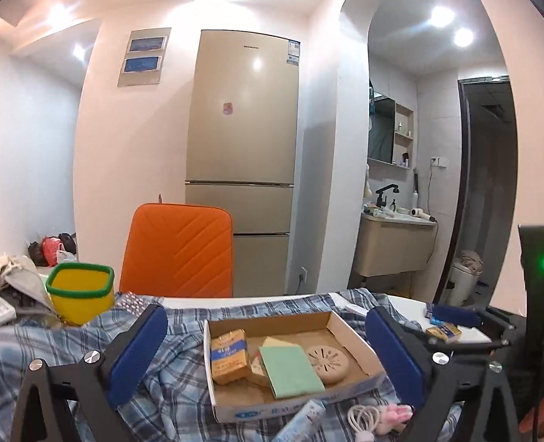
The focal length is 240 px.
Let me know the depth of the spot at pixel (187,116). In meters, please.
approximately 1.407 metres

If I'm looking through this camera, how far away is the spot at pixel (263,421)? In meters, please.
approximately 0.210 metres

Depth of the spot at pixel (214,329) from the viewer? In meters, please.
approximately 0.362 metres

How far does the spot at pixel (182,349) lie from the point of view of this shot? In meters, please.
approximately 0.322 metres

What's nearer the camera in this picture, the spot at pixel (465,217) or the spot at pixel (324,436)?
the spot at pixel (324,436)

